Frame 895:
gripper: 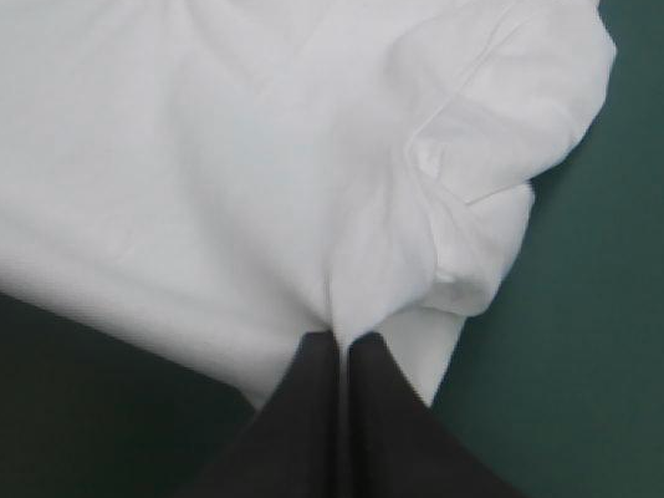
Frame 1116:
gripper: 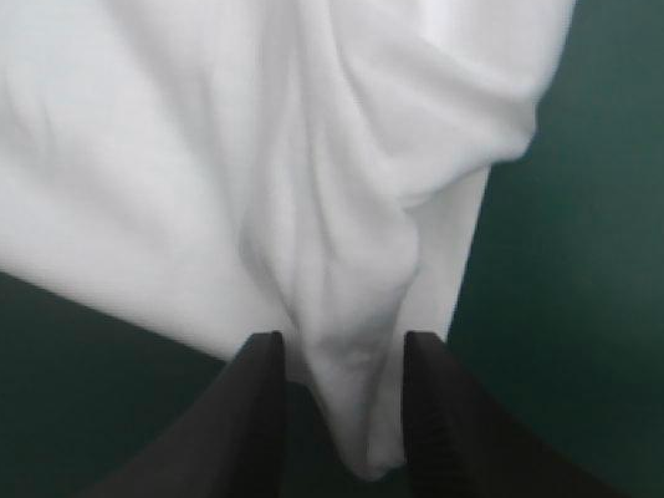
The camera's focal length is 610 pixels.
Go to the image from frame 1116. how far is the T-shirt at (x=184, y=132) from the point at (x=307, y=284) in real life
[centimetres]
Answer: I get 6.1cm.
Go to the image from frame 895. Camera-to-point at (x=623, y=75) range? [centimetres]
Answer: 29.4cm.
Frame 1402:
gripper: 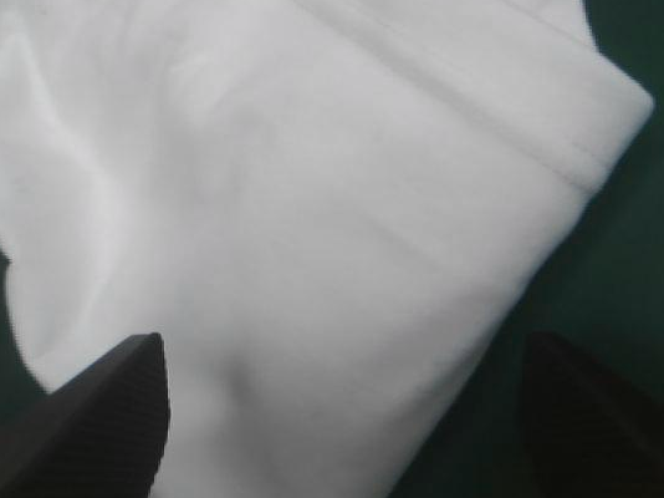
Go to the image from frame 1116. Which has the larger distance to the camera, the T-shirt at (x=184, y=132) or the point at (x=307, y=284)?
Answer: The T-shirt at (x=184, y=132), I'd say.
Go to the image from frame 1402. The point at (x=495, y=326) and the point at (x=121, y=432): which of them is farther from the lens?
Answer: Farther: the point at (x=495, y=326)
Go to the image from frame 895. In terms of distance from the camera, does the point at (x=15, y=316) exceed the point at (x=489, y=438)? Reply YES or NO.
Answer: YES
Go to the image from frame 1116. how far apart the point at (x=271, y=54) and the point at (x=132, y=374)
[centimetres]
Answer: It comes to 8.7cm.
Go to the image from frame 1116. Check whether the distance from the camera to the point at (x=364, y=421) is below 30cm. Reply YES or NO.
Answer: YES
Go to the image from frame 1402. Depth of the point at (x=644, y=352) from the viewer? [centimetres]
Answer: Around 12.9cm.
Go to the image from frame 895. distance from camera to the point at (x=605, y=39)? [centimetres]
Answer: Roughly 29.7cm from the viewpoint.
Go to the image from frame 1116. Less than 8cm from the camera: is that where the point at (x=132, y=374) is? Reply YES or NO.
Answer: NO
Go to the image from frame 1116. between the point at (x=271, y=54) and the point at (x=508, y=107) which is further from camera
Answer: Probably the point at (x=271, y=54).
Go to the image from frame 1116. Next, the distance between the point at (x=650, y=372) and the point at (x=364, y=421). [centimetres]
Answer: ~6.0cm
